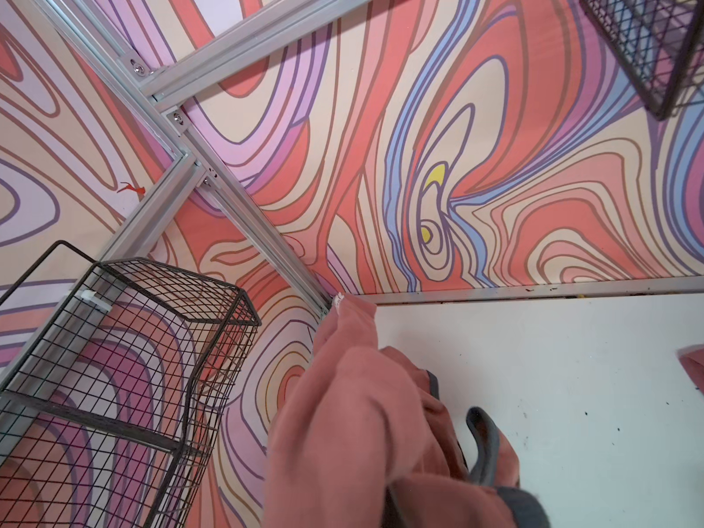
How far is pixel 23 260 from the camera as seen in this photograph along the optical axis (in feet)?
0.87

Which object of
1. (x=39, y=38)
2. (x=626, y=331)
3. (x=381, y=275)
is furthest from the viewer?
(x=381, y=275)

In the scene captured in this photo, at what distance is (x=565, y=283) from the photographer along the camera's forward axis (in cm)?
49.5

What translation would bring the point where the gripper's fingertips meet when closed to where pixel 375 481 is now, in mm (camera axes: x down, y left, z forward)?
(-5, -8, -30)

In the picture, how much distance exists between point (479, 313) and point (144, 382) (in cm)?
49.3

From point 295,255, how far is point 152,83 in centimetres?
33.2

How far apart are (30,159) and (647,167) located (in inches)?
25.48

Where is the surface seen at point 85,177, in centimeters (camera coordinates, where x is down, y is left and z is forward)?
(-8.9, 29.2, 31.3)

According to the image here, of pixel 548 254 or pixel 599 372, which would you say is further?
pixel 548 254

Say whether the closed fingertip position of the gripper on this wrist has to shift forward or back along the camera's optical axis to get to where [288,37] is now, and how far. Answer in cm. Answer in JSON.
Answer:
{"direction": "forward", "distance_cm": 18.1}

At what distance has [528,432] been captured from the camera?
39.1cm

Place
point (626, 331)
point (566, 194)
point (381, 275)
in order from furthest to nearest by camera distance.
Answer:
point (381, 275)
point (626, 331)
point (566, 194)

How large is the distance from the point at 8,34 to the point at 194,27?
0.16 meters

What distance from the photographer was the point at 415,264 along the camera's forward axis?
53.9 centimetres

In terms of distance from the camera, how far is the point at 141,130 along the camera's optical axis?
367 mm

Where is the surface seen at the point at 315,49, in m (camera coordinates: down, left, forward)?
(-0.213, 0.039, 0.309)

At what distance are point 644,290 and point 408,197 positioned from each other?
1.185ft

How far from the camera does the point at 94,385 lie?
299mm

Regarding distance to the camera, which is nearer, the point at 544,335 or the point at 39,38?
the point at 39,38

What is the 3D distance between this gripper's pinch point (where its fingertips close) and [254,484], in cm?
51.1

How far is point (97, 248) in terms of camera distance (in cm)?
31.8

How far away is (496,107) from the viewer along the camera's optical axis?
32.4cm

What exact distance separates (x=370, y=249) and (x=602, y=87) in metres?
0.35

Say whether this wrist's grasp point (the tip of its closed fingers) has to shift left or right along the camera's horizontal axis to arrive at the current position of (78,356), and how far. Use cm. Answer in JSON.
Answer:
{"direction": "left", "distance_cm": 25.8}

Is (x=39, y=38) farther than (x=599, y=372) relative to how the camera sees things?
No

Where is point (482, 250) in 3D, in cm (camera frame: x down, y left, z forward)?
(-2.1, -21.0, 48.1)

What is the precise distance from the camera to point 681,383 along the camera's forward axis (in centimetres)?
36.0
